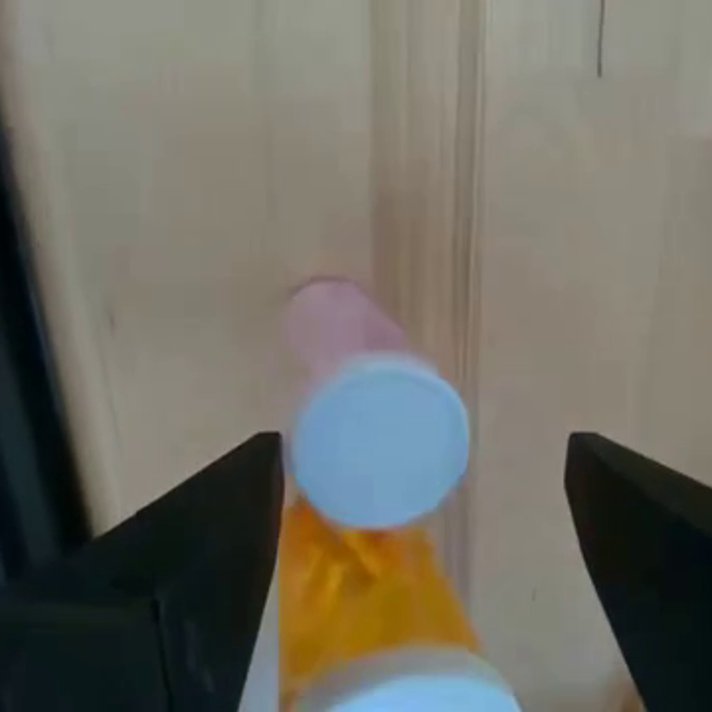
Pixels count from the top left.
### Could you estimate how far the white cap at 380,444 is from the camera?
~0.092 m

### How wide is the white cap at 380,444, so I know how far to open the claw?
~0.026 m

